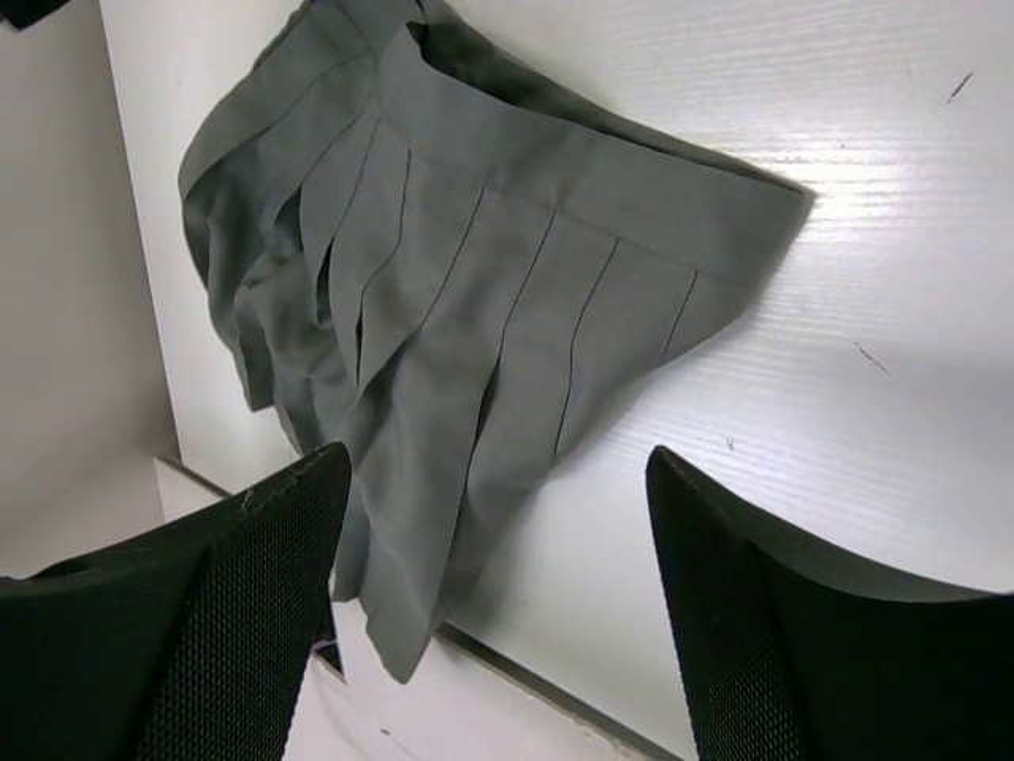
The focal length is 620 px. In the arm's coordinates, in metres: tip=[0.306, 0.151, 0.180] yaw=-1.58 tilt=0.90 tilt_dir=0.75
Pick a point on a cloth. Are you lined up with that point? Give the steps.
Cloth: at (446, 252)
Where the gripper would land if it went straight down: (759, 345)
Gap right in the image ≈ -0.159 m
Gap up in the image ≈ 0.033 m
Image right, in the arm's axes = (cos(yaw), sin(yaw)) = (cos(-1.58), sin(-1.58)) = (-0.009, -1.000)
Image up, in the arm's axes = (-sin(yaw), cos(yaw)) = (1.000, -0.009)
Move = gap right · image right + gap up · image up = -0.159 · (-0.009, -1.000) + 0.033 · (1.000, -0.009) = (0.034, 0.159) m
Goal = tip + move = (0.306, 0.151) + (0.034, 0.159) = (0.340, 0.310) m
Length of the move = √(0.034² + 0.159²) = 0.163 m
Lined up (within 0.02 m)? 0.163 ≥ 0.02, so no
